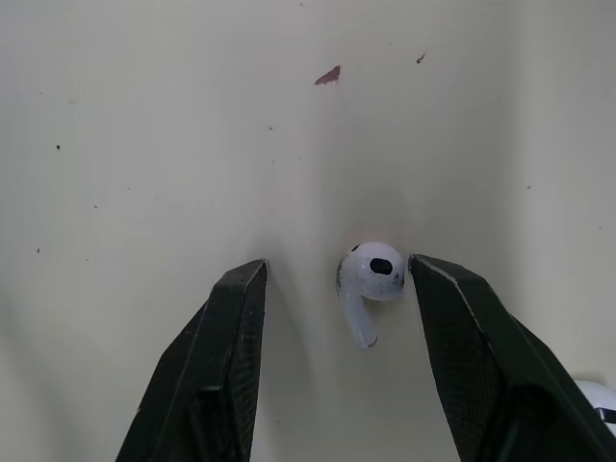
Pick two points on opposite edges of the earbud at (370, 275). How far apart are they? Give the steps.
Physical size ≈ 2.3 cm
Opposite edges: (347, 319), (388, 245)
Size in pixels = sqrt((388 - 347)^2 + (319 - 245)^2) = 85 px
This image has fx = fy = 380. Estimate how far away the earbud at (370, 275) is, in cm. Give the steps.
Depth = focal length * physical size / size in pixels = 380 * 2.3 / 85 = 10.3 cm
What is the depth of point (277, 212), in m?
0.102
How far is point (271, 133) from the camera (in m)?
0.098
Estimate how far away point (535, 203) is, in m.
0.103
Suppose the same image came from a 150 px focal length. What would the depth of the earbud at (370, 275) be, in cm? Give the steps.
Depth = focal length * physical size / size in pixels = 150 * 2.3 / 85 = 4.1 cm
